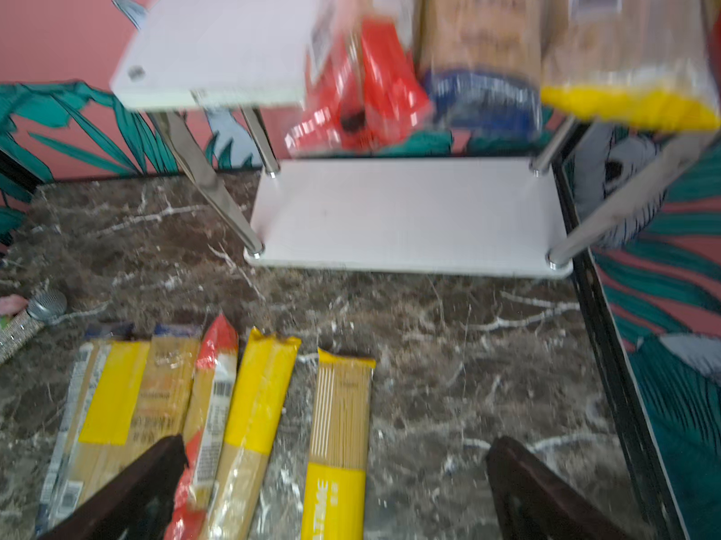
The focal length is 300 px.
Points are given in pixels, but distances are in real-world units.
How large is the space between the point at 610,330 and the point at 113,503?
658 millimetres

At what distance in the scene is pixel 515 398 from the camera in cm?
45.2

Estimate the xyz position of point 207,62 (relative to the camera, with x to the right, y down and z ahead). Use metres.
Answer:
(-0.121, -0.153, 0.234)

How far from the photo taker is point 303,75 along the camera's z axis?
0.729 feet

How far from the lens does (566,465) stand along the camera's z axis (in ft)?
1.368

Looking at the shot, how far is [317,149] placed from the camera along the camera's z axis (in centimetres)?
17.3

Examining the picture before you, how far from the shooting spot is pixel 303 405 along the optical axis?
1.490 ft

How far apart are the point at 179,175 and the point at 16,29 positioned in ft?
0.957

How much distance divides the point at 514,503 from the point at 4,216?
3.408 ft

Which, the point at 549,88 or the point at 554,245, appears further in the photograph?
the point at 554,245

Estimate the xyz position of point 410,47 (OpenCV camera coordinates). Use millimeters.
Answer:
(27, -115, 174)

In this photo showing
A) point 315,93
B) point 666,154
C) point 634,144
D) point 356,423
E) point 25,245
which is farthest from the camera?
point 25,245

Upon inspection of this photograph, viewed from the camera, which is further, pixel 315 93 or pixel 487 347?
pixel 487 347

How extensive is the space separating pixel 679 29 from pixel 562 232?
1.143 feet

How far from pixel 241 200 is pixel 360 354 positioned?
1.263 ft

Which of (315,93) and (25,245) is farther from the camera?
(25,245)

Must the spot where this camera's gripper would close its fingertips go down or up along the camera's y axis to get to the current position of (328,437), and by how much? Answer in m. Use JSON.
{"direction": "down", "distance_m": 0.165}

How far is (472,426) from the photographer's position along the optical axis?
1.439 feet

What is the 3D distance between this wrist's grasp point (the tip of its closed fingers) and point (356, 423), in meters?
0.360

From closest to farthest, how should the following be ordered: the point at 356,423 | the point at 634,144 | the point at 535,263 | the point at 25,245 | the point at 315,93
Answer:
1. the point at 315,93
2. the point at 356,423
3. the point at 535,263
4. the point at 634,144
5. the point at 25,245

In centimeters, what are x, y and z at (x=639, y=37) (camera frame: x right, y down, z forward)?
(14.1, -11.2, 17.2)

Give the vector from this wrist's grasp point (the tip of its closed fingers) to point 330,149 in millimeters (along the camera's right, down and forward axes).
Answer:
(-8, -118, 83)

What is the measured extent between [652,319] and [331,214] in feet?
1.627

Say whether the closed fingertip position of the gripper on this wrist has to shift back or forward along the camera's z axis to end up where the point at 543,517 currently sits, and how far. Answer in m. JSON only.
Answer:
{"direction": "back", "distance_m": 0.026}

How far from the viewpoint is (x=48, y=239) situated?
0.595 m

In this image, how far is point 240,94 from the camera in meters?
0.225

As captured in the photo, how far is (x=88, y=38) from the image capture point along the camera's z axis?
0.454 metres
